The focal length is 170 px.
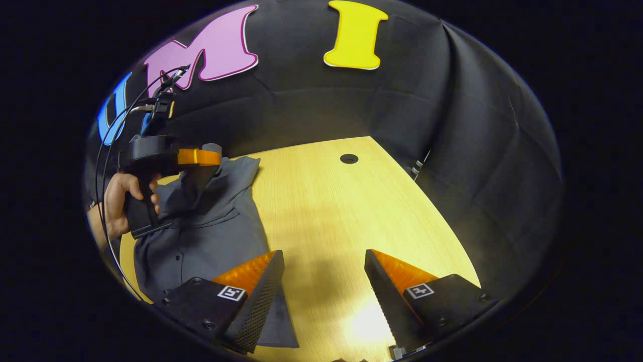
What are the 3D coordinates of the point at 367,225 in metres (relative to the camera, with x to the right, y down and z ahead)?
(0.086, 0.086, 0.287)

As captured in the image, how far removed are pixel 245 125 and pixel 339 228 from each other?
1.332 ft

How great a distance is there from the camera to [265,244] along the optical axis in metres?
0.260

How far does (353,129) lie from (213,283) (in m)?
0.588

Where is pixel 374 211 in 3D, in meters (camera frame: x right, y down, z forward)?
(0.106, 0.061, 0.310)

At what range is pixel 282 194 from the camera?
367 millimetres

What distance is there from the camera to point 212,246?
250 millimetres

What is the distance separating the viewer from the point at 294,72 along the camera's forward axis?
11.71 inches

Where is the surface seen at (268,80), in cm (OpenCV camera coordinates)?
(-13.4, -29.2, 29.9)

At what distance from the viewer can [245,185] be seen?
1.243ft

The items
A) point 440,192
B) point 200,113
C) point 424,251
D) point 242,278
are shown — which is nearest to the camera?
point 242,278

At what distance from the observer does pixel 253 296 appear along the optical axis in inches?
2.57

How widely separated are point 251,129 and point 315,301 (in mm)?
506

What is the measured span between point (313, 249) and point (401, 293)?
0.206 meters

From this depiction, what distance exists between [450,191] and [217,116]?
845 millimetres

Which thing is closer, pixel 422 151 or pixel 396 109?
pixel 396 109

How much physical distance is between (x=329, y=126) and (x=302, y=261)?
454 mm

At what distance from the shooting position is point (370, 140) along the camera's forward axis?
0.557 meters

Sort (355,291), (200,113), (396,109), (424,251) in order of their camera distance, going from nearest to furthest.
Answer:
(355,291)
(424,251)
(200,113)
(396,109)

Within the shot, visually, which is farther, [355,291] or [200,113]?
[200,113]

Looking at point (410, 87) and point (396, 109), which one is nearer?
point (410, 87)

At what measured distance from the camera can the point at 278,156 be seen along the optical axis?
501 millimetres

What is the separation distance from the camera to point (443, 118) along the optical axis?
0.420m
